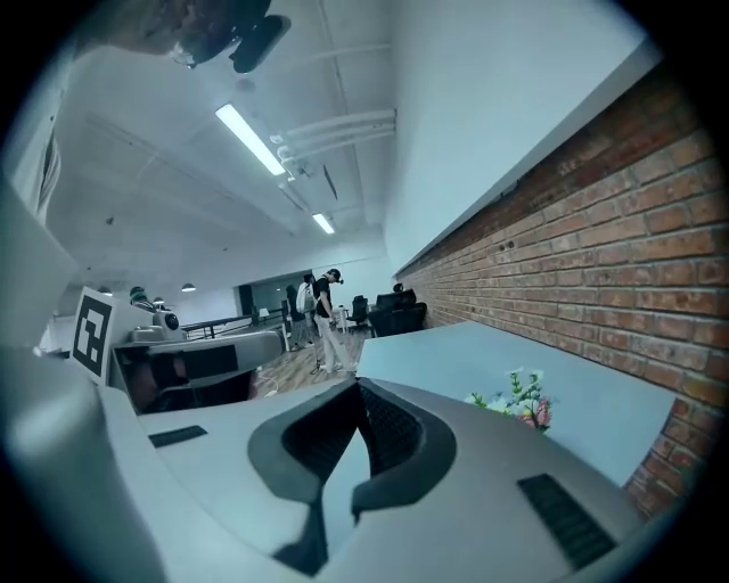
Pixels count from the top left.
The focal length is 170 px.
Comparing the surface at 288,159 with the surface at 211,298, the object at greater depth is the surface at 211,298.
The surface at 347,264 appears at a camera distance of 5.10 metres.
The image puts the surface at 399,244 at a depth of 2.77 metres.
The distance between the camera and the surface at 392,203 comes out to 2.55 metres.
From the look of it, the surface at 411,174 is 1.35 metres from the camera.
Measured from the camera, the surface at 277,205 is 3.40 metres away.
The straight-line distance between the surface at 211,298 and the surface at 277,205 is 3.37 metres.
